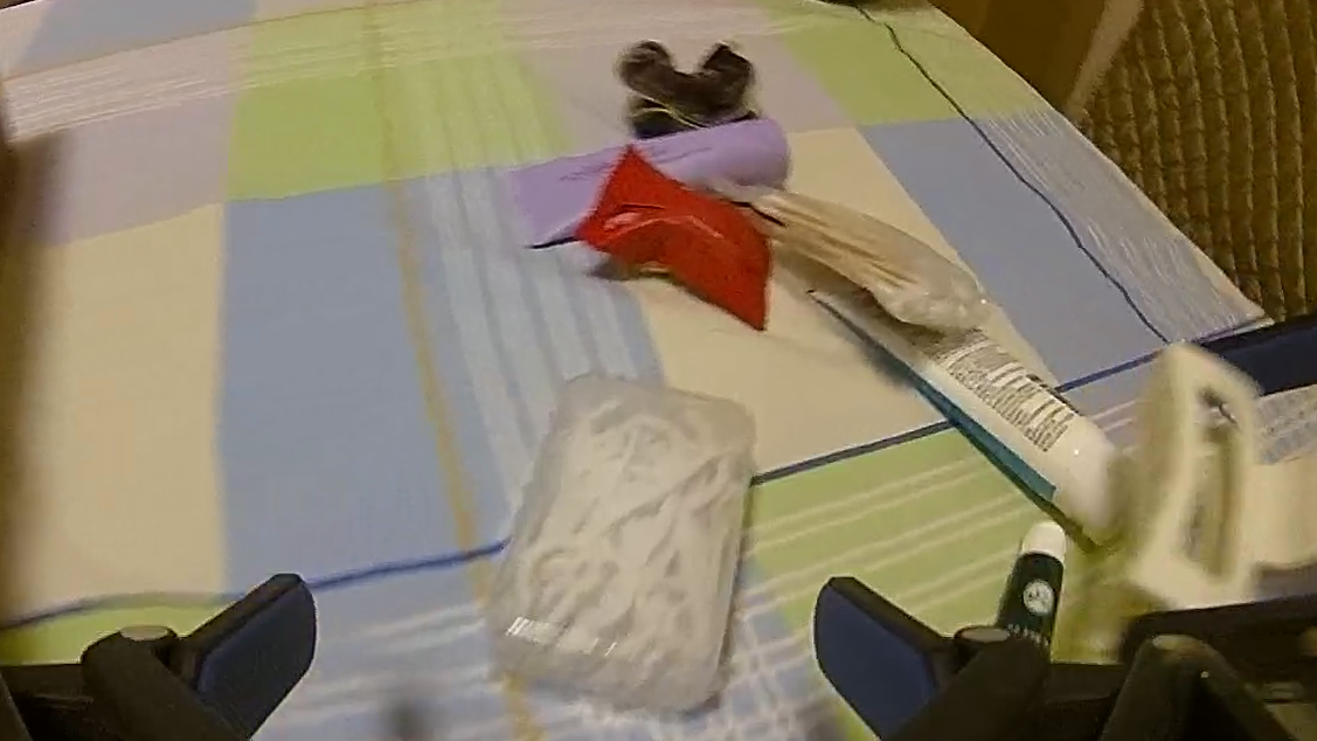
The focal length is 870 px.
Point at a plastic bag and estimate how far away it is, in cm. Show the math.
Location: (612, 588)
Opposite edges: (515, 523), (736, 562)
Size in the image = √((736 - 515)² + (562 - 523)²) = 224 px
Physical size ≈ 5.8 cm
Depth = focal length · physical size / size in the image = 870 · 5.8 / 224 = 22.5 cm
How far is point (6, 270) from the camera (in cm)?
30.0
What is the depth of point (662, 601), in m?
0.206
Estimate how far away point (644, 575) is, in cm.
20.9
